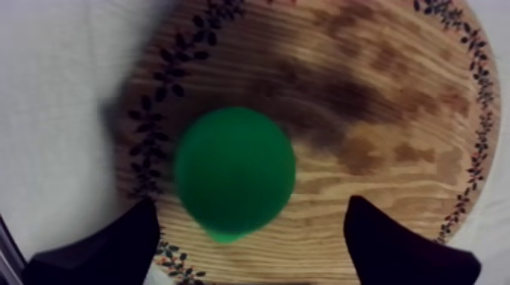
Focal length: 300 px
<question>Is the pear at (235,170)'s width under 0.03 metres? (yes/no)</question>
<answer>no</answer>
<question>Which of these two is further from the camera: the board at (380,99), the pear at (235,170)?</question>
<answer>the board</answer>
